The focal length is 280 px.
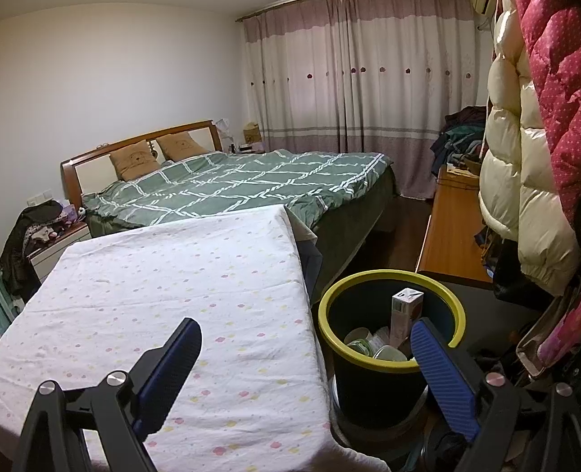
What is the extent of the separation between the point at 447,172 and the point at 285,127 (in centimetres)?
223.5

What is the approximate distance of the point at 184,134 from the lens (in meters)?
2.709

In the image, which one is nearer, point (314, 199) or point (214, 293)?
point (214, 293)

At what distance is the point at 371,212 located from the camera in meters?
1.717

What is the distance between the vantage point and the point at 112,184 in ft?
6.824

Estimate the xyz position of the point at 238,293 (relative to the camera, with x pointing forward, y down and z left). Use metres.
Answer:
(0.395, 0.084, 0.077)

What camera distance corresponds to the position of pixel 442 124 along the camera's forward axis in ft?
7.743

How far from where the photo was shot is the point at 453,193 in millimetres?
1240

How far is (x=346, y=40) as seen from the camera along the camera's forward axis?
2487 millimetres

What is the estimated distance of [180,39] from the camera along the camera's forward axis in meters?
2.445

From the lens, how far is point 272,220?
589 millimetres

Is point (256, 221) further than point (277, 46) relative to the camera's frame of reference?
No

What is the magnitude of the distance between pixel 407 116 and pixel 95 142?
3.089 meters

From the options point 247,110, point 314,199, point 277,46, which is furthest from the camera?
point 247,110

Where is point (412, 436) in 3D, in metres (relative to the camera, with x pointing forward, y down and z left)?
(0.467, 0.460, -0.276)

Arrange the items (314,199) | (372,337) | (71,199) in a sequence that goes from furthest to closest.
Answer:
(71,199)
(314,199)
(372,337)

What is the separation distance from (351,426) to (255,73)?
3.811 meters

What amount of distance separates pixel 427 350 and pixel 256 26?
4.059 metres

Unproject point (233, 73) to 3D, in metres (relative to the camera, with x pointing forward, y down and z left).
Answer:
(3.226, -2.200, 0.797)

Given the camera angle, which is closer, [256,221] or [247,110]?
[256,221]

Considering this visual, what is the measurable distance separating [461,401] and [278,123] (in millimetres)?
3608

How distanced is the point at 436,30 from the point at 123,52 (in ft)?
10.366

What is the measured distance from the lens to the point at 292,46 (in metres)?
2.818
